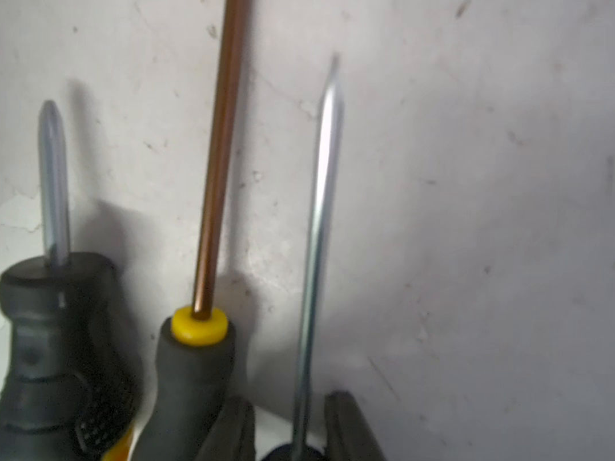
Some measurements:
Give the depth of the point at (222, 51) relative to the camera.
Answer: 7.7 cm
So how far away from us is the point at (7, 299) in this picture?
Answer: 8.7 cm
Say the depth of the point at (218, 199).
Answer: 8.5 cm
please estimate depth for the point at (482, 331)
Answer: 8.5 cm
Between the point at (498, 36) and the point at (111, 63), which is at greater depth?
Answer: the point at (111, 63)
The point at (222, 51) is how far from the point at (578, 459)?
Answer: 10.9 cm
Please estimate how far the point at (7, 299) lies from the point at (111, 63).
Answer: 5.7 cm
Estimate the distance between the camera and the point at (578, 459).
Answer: 8.7 cm
